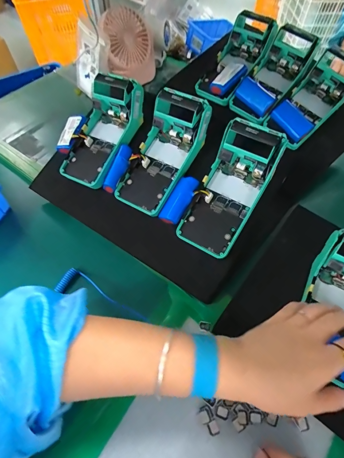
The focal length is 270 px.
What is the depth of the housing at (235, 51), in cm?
50.2
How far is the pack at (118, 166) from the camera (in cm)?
38.8
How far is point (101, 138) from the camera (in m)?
0.392
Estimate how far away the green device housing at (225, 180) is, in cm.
35.3
